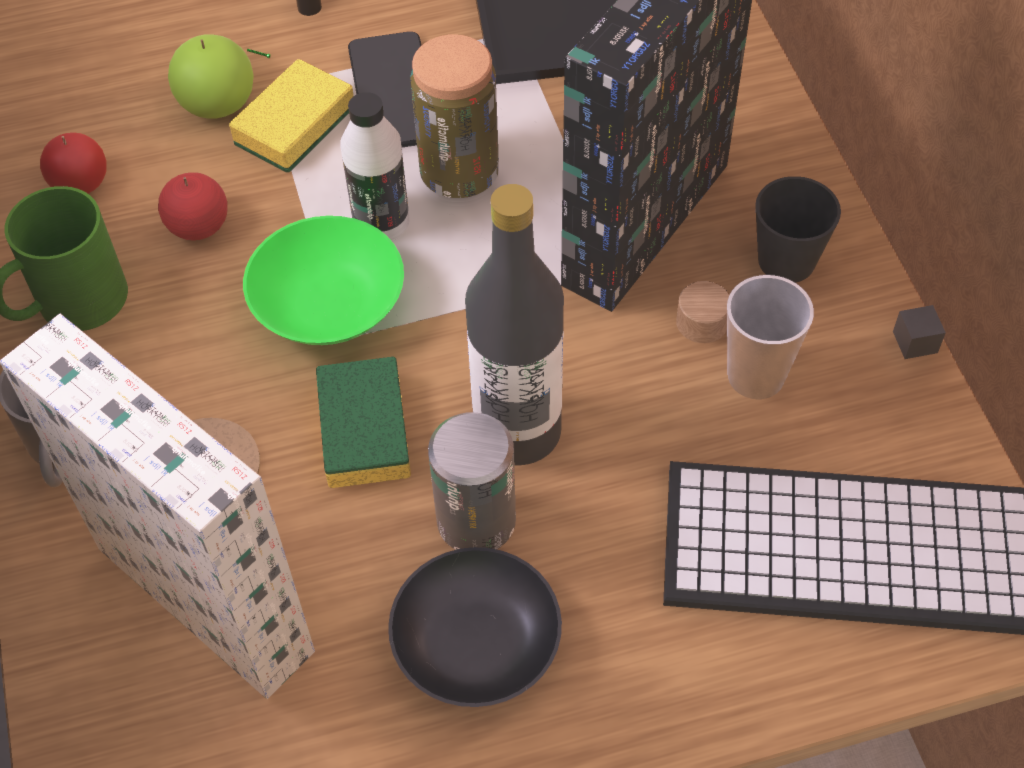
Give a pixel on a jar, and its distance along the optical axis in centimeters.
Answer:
(455,115), 134.4 centimeters

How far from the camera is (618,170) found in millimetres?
1208

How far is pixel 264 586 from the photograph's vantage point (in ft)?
3.437

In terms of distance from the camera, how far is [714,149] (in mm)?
1400

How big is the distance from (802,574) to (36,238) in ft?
2.428

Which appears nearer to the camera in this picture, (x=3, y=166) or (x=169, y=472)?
(x=169, y=472)

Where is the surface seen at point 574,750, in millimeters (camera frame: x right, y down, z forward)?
(48, 279, 1136)

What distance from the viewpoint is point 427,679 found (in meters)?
1.154

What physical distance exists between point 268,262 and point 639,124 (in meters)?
0.384

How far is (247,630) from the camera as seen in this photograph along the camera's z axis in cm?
106.6

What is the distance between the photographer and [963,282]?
1.550 m

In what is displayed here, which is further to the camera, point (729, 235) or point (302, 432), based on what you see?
point (729, 235)

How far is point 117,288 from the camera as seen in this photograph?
53.53 inches

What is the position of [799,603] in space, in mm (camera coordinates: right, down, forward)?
(229, 175, 1185)

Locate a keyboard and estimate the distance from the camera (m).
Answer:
(845,547), 1.209 m

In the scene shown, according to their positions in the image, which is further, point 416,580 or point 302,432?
point 302,432

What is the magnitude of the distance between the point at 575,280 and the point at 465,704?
1.384 ft

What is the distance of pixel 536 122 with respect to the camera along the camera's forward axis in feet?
4.918

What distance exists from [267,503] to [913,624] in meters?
0.532
